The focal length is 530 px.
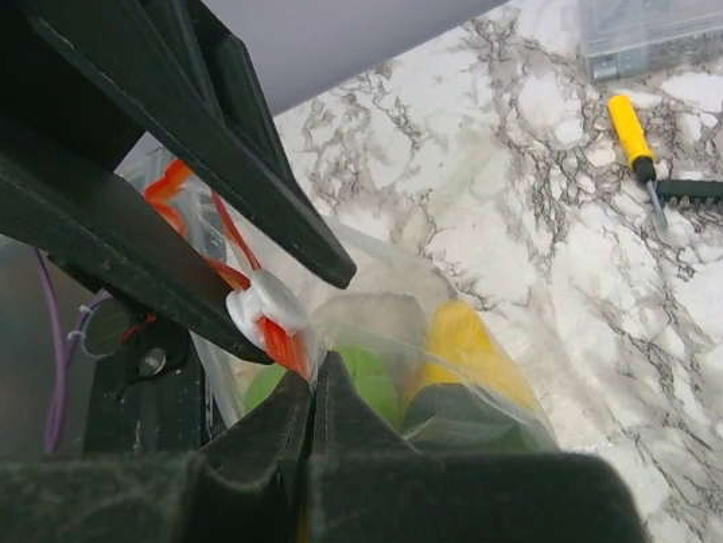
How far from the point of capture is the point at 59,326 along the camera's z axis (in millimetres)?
576

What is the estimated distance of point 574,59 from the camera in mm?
532

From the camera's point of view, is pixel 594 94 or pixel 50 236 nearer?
pixel 50 236

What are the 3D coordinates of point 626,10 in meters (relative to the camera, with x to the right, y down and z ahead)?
(0.241, -0.237, 0.493)

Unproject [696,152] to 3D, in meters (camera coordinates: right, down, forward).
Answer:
(0.257, -0.091, 0.414)

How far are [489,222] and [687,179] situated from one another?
144 mm

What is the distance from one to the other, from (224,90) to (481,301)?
0.309m

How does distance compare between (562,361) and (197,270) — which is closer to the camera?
(197,270)

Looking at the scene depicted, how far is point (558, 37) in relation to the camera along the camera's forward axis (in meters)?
0.563

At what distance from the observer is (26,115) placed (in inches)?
4.81

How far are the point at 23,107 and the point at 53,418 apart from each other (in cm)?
47.6

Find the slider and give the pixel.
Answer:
[265,310]

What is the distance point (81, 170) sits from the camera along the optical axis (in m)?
0.117

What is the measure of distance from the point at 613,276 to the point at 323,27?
18.98 inches

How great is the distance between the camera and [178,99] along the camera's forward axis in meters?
0.093

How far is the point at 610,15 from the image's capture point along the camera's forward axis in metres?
0.496

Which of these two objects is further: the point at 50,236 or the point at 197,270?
the point at 197,270

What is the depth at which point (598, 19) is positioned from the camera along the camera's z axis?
498 mm
